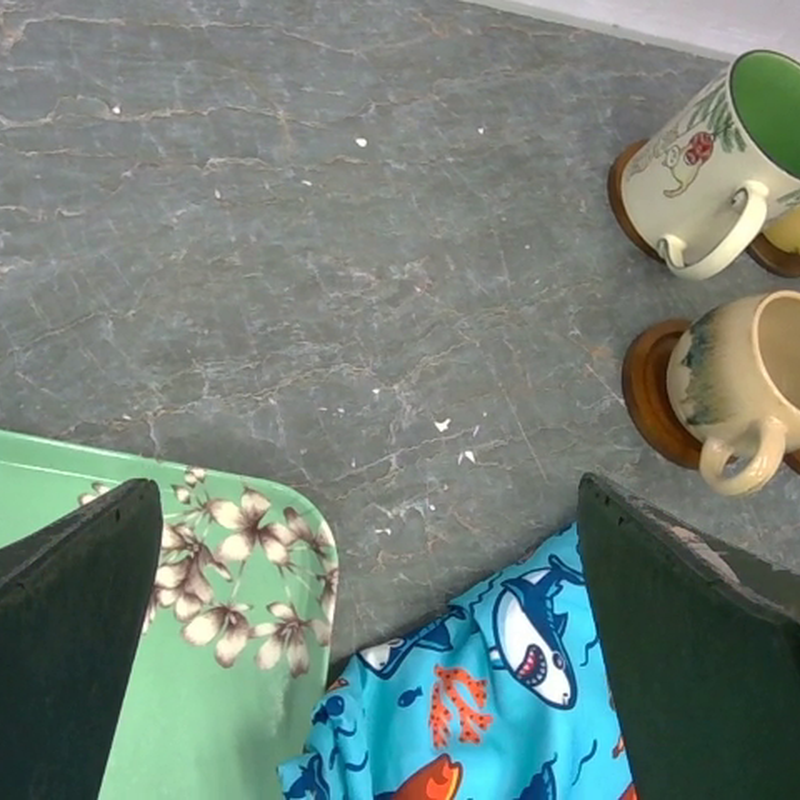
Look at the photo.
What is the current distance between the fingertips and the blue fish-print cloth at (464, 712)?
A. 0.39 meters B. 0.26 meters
B
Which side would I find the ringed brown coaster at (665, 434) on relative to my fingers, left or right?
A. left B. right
B
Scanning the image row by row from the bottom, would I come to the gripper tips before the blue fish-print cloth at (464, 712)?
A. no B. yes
A
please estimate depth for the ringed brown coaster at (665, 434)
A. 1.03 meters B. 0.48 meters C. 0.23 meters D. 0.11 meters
B
